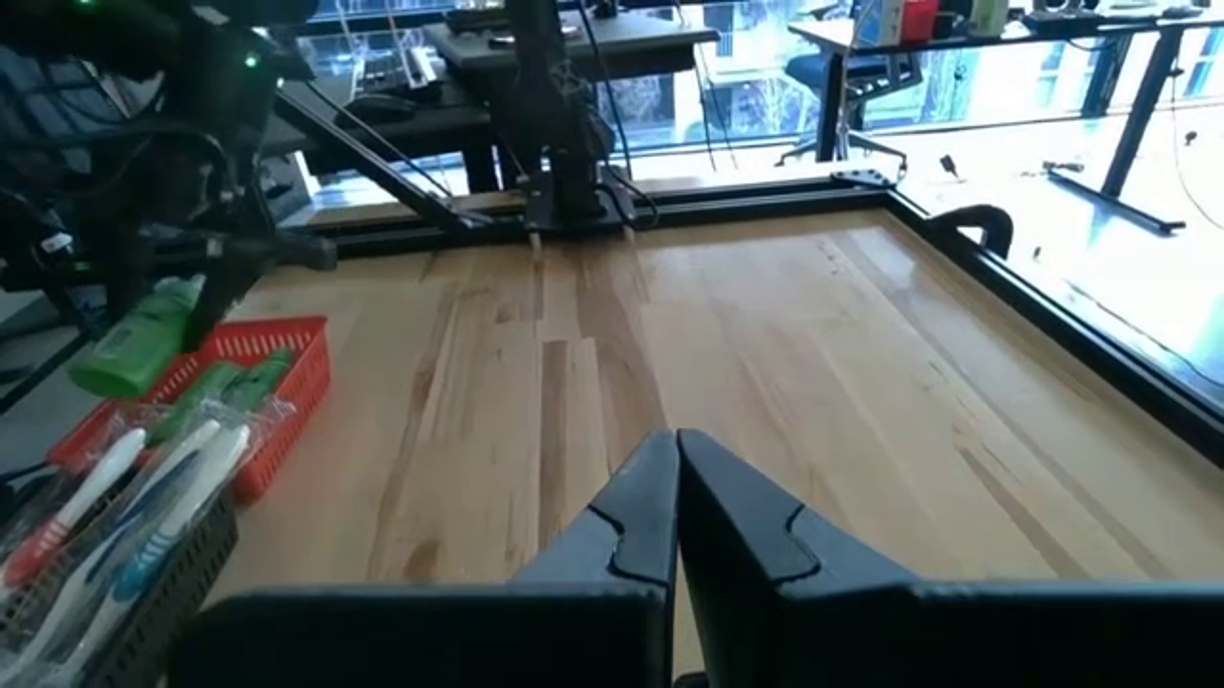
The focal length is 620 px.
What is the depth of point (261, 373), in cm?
41.9
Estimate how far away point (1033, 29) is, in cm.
219.4
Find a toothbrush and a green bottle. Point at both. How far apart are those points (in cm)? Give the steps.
Toothbrush: pixel (35, 551), depth ≈ 29.1 cm
Green bottle: pixel (117, 373), depth ≈ 35.5 cm
Offset in the image plane ≈ 8.2 cm
Depth offset = 35.5 − 29.1 = 6.4 cm
Distance = √(offset in the image plane² + depth offset²) = √(8.2² + 6.4²) = 10.4 cm
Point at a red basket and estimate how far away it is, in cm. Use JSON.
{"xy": [240, 343], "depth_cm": 47.7}
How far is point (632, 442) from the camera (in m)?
0.42
